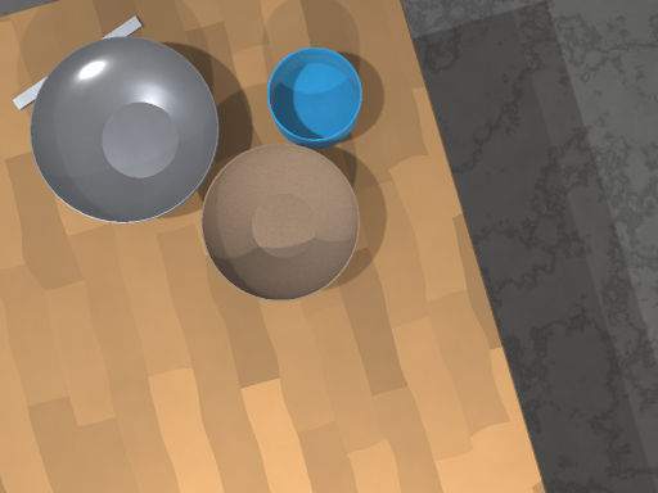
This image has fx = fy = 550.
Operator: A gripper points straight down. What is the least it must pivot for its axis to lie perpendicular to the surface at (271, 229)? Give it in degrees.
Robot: 0
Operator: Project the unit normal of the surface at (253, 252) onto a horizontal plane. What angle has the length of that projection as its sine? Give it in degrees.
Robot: 36
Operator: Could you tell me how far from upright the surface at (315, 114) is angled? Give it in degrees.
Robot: 90
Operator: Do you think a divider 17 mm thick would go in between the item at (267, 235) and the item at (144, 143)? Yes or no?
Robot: No
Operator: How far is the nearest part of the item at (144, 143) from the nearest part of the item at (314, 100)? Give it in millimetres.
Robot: 47
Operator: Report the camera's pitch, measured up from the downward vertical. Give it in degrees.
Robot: 2
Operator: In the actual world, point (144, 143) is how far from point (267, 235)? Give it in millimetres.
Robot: 150
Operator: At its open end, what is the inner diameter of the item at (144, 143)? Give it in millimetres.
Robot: 167
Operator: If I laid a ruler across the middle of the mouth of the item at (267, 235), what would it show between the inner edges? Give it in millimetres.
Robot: 138
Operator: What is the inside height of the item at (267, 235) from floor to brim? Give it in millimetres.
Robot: 42
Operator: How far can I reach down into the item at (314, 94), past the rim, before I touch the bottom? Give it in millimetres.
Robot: 34
